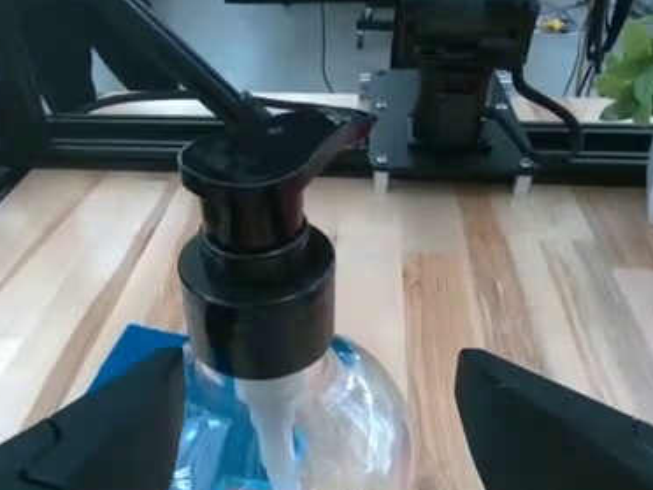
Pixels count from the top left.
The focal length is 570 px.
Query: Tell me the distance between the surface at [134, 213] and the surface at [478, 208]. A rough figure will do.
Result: 26 cm
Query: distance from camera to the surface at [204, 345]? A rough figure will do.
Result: 11 cm
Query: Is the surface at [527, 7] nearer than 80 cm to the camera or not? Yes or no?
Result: Yes
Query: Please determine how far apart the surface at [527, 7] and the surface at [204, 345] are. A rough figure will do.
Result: 37 cm
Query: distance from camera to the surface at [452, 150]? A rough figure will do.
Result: 47 cm
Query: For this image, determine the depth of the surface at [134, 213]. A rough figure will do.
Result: 43 cm
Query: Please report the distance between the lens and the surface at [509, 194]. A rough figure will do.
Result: 46 cm
